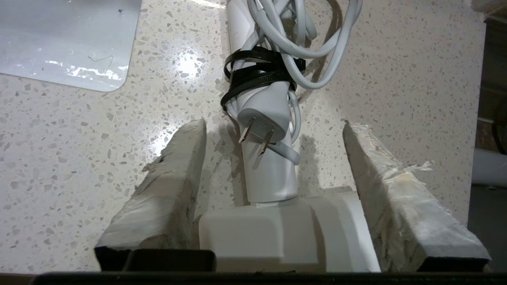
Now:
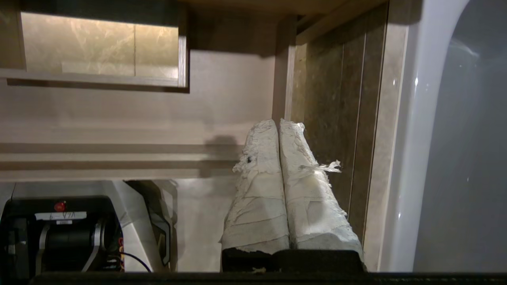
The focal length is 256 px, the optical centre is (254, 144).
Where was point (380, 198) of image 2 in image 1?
out of view
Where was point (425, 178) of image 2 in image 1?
out of view
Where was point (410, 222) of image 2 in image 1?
out of view
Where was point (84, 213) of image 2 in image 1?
out of view
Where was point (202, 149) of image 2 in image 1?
out of view
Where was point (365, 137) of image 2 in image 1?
out of view
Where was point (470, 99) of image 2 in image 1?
out of view
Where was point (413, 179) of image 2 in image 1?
out of view
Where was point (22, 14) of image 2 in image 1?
out of view
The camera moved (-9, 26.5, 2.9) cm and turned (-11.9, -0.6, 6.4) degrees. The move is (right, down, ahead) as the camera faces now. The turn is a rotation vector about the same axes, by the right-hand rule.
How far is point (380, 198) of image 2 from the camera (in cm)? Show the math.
Match in image 1: out of view, so can't triangulate
Depth by eye ≈ 52.6 cm
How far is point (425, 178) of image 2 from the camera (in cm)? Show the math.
Match in image 1: out of view, so can't triangulate
Depth by eye ≈ 52.1 cm
